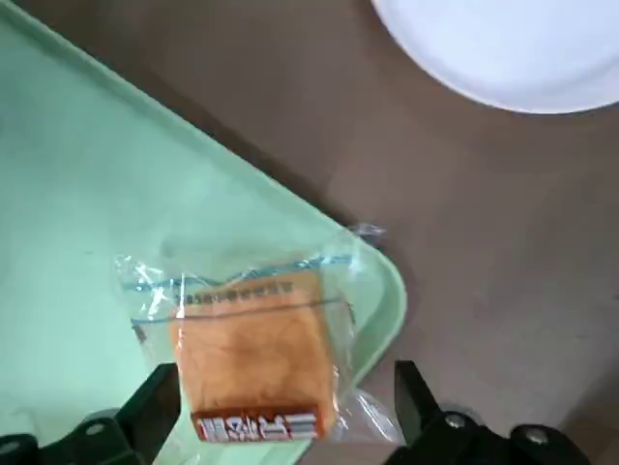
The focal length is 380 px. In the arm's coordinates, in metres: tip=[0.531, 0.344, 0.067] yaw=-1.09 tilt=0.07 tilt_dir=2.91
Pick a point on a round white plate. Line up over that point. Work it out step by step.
Round white plate: pixel (523, 55)
Going straight down, the gripper lands at: (292, 354)
Offset right in the picture ≈ 0.111 m
Offset up in the picture ≈ 0.135 m
Picture right, in the arm's axes = (cos(yaw), sin(yaw)) = (cos(-1.09), sin(-1.09)) = (0.462, -0.887)
Picture up, in the arm's axes = (-sin(yaw), cos(yaw)) = (0.887, 0.462)
Move = offset right × picture right + offset up × picture up = 0.111 × (0.462, -0.887) + 0.135 × (0.887, 0.462) = (0.171, -0.036) m
New position = tip + move = (0.531, 0.344) + (0.171, -0.036) = (0.702, 0.308) m
Length of the move = √(0.171² + (-0.036)²) = 0.175 m
Lined up to begin with (within 0.02 m)? 0.175 ≥ 0.02, so no
